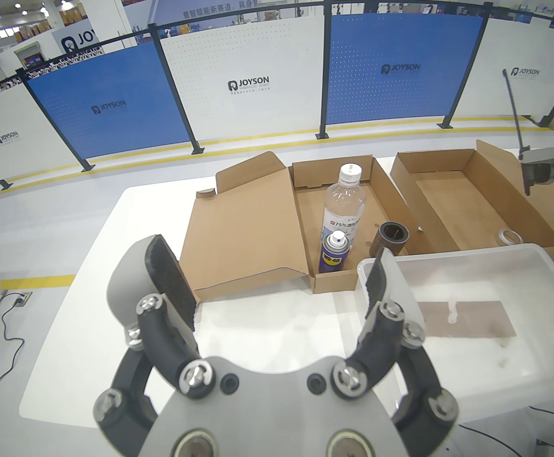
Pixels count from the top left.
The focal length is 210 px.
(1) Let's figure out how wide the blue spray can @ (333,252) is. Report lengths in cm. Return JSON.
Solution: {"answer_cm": 4.3}
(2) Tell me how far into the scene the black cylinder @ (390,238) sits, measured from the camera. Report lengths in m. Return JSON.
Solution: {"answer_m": 0.352}
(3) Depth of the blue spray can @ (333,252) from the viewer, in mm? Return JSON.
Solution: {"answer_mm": 321}
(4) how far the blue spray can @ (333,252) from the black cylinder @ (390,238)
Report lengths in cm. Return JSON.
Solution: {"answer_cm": 11.4}
